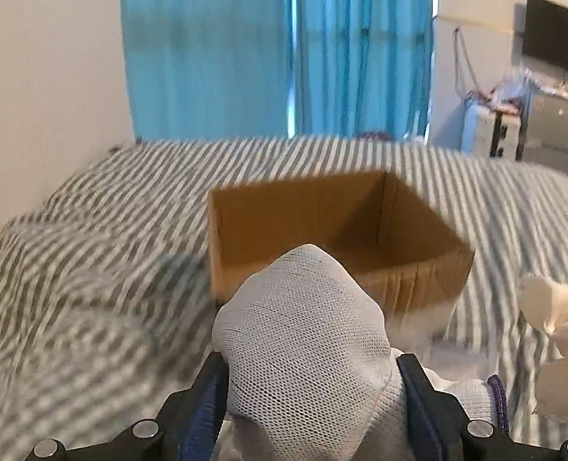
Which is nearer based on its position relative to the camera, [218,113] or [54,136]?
[54,136]

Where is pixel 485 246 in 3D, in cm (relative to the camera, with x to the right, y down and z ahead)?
(27.3, 1.6, 43.0)

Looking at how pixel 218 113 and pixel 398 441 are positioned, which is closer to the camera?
pixel 398 441

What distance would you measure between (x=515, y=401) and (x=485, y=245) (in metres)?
0.250

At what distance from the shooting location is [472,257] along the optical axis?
0.259 m

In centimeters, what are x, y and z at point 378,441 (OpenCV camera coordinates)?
(2.7, 6.2, 8.9)

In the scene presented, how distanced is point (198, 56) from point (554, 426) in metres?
1.404

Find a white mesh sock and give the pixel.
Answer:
(308, 366)

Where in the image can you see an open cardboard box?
(341, 233)

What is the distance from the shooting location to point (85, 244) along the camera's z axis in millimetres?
438

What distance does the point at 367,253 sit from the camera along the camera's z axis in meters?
0.433

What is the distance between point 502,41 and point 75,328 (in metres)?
2.391

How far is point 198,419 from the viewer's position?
0.076 metres

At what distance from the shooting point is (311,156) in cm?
67.3

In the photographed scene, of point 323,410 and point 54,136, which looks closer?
point 323,410

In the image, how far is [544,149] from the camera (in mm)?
1532

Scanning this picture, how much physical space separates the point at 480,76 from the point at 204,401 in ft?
7.656

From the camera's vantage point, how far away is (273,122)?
2.038 m

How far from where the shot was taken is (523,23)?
5.035 ft
